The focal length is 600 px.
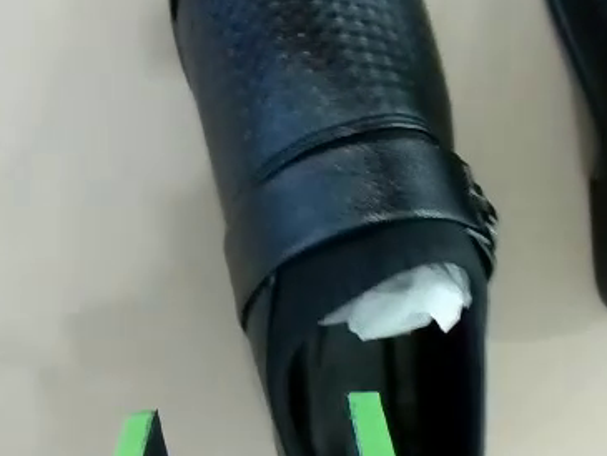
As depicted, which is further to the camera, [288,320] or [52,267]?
[52,267]

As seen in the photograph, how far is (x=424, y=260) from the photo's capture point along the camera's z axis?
13.8cm

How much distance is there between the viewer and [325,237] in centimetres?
14.0

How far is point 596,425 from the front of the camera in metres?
0.283

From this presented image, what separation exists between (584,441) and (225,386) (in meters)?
0.194

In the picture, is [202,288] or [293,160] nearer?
[293,160]

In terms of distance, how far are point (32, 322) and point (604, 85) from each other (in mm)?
243

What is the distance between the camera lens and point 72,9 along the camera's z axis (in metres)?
0.199

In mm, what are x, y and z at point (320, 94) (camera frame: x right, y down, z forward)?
(5, -34, 152)

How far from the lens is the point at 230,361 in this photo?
0.788 feet

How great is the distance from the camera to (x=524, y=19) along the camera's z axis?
22.8cm

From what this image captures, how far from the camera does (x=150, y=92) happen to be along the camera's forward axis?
0.211 metres

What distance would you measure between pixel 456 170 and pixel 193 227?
10.9cm

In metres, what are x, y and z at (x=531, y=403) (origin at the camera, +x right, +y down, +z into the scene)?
(0.112, 0.083, 0.271)

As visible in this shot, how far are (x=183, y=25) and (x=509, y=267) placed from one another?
165 mm

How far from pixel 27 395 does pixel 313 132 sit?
17.0cm

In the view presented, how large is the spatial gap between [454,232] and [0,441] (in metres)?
0.213

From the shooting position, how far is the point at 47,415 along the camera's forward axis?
23.2 cm

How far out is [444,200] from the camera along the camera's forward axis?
5.67 inches

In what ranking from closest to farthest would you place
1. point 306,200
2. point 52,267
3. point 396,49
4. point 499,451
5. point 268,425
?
1. point 306,200
2. point 396,49
3. point 52,267
4. point 268,425
5. point 499,451

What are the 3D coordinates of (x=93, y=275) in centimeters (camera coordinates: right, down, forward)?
(-8.0, 1.8, 22.3)

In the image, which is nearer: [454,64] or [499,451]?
[454,64]

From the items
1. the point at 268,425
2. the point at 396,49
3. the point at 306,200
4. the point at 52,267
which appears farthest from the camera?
the point at 268,425
